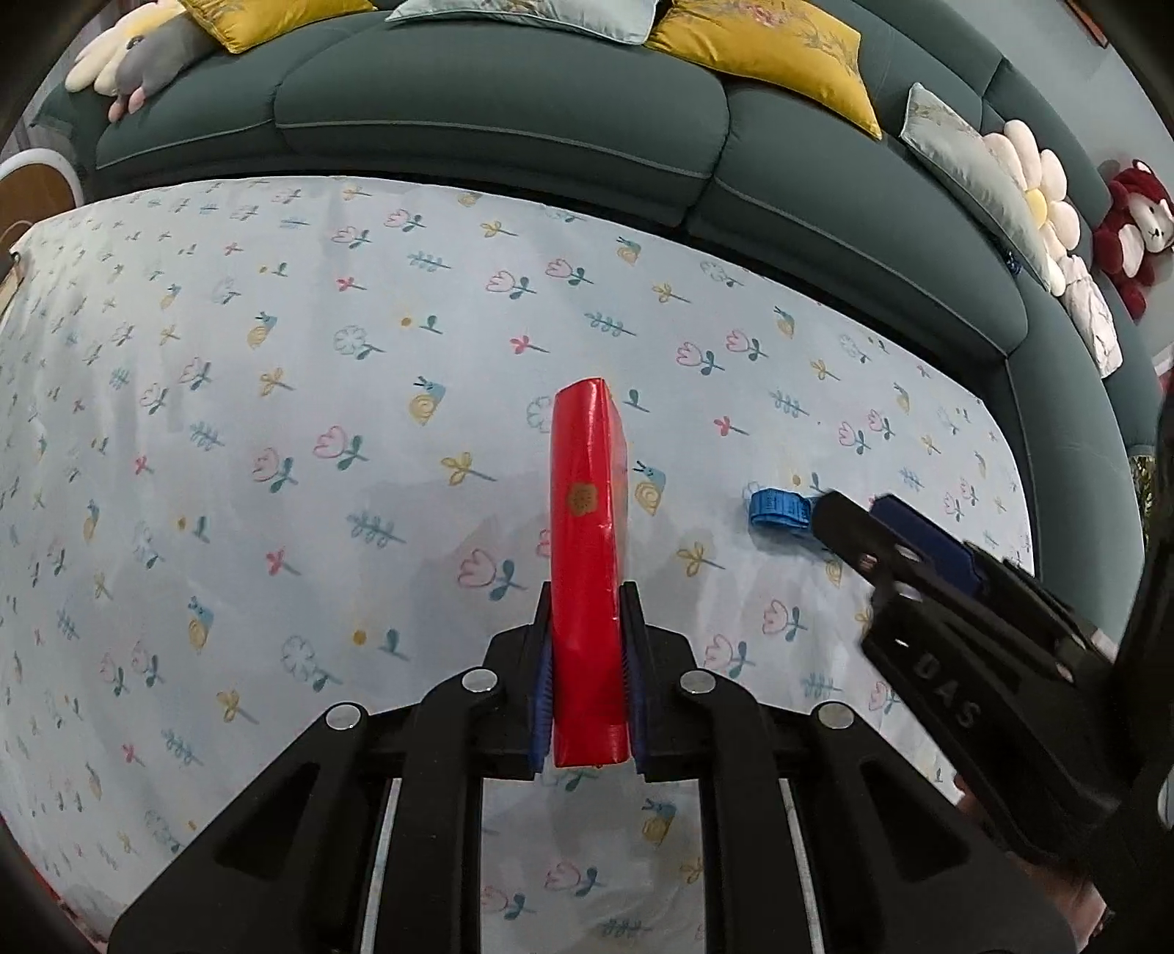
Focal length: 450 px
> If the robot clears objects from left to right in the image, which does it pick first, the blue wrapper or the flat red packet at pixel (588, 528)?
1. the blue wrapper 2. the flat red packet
2
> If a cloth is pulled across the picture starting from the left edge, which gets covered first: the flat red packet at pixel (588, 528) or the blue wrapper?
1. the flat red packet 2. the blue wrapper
1
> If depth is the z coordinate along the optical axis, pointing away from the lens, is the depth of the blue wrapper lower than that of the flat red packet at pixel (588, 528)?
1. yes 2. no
2
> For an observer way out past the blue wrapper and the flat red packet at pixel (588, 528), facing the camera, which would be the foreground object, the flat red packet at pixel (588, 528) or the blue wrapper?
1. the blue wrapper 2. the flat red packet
1
